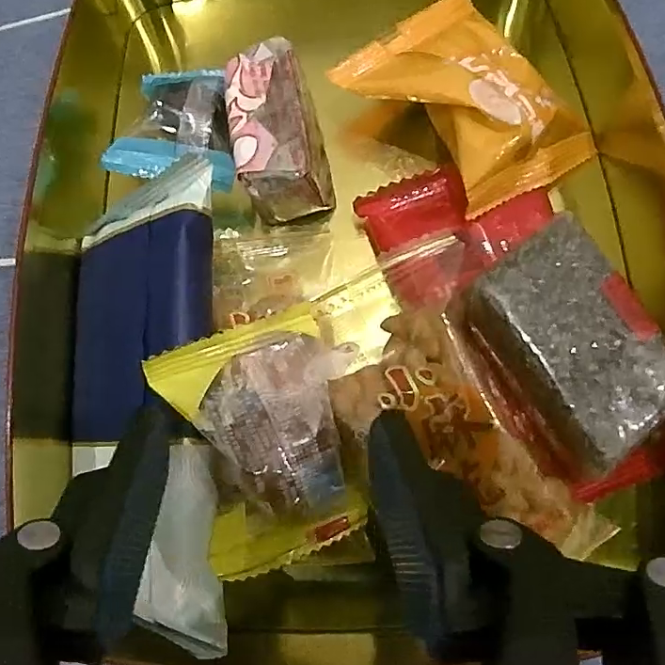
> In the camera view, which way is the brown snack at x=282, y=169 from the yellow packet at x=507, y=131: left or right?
Left
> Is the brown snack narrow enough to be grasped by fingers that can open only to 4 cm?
Yes
